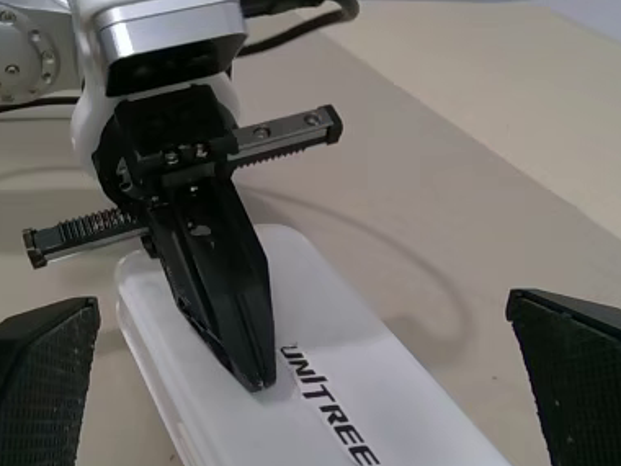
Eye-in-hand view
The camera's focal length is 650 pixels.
is point (x=98, y=165) further away than 0.5 m from cam
a) No
b) Yes
a) No
Tell me the distance between the camera and point (x=187, y=177).
a) 0.113 m
b) 0.218 m
b) 0.218 m
What distance separates point (x=98, y=165) from point (x=182, y=465)?
a) 0.110 m
b) 0.180 m
a) 0.110 m
